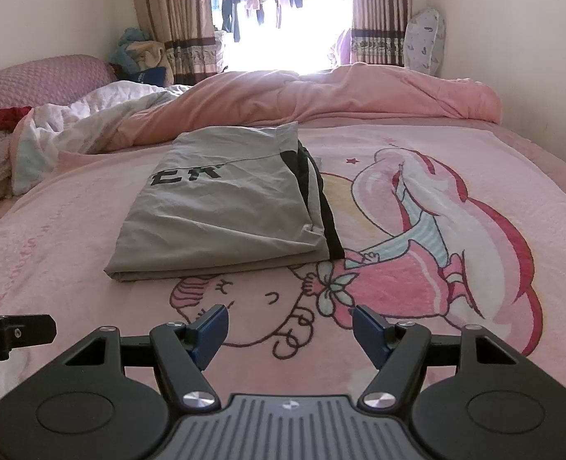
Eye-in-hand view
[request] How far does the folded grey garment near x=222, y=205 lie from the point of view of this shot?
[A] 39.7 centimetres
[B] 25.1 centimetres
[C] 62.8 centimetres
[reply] [A]
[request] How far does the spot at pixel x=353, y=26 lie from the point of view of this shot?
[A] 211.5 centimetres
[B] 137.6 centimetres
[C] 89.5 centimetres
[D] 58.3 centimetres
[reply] [A]
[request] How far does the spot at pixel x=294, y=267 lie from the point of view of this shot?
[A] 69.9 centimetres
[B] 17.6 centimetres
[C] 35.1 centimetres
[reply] [C]
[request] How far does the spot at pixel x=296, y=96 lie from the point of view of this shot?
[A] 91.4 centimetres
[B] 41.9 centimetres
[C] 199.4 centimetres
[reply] [A]
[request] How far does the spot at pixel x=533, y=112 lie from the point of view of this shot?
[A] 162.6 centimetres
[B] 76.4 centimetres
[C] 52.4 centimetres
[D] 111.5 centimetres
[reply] [D]
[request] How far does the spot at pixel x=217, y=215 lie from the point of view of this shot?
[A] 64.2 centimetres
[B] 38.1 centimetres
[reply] [B]
